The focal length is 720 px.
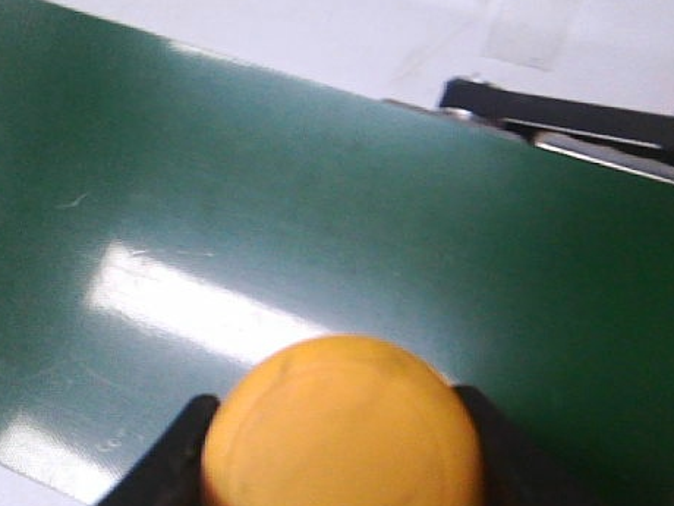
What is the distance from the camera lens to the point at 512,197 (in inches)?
8.44

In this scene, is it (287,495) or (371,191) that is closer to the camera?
(287,495)

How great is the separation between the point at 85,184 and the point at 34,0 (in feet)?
0.237

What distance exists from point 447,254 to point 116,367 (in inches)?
4.23

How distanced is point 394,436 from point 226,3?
0.281 metres

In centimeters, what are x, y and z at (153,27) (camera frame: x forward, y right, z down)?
(33.2, -8.4, -10.4)

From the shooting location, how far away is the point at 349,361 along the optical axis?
9.5cm

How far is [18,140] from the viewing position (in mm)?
245

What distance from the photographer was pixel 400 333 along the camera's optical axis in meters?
0.212

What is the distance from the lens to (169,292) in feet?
0.741

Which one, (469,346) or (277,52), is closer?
(469,346)

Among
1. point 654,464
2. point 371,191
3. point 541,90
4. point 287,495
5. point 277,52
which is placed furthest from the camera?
point 277,52

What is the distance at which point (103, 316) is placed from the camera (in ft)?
0.747

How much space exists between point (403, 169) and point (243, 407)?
0.458 ft

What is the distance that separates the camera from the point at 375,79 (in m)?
0.308

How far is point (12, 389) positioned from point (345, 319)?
0.108 metres

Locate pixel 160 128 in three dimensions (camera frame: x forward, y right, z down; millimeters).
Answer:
(237, -58, -41)

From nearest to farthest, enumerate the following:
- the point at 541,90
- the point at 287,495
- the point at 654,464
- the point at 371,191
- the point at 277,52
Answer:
the point at 287,495, the point at 654,464, the point at 371,191, the point at 541,90, the point at 277,52

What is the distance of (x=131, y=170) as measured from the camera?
0.236 m

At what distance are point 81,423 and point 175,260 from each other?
0.188 feet

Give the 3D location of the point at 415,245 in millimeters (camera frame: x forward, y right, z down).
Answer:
(216, 23, -2)

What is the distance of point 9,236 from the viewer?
23.8 cm

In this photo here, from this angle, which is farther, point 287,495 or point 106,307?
point 106,307
